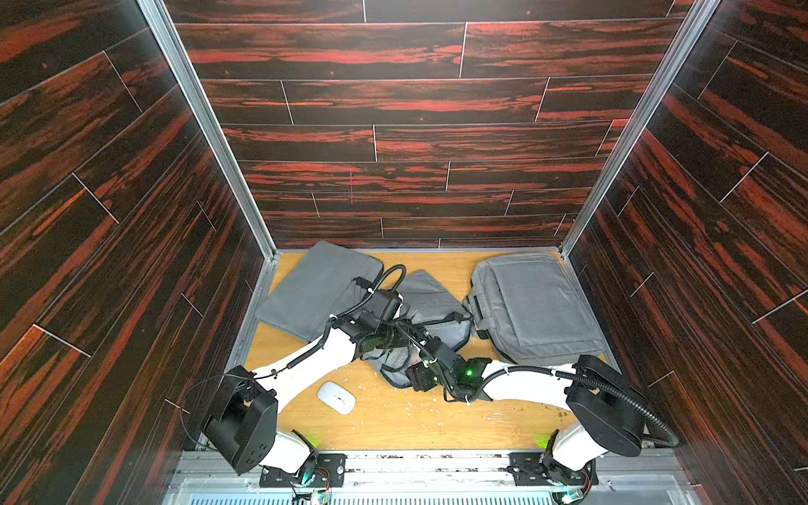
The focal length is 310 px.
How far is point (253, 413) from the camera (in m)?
0.415
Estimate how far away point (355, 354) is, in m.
0.587
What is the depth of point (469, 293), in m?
1.073
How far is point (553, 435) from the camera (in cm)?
67.9
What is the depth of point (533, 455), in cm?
76.1
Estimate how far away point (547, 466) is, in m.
0.678
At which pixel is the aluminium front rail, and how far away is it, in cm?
(477, 471), 76.1 cm
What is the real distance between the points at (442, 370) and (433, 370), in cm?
2.1
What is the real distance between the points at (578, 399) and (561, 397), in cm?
2.6
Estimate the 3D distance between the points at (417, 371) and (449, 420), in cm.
18.7
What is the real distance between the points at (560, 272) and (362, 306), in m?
0.751
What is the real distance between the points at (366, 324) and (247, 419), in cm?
29.0
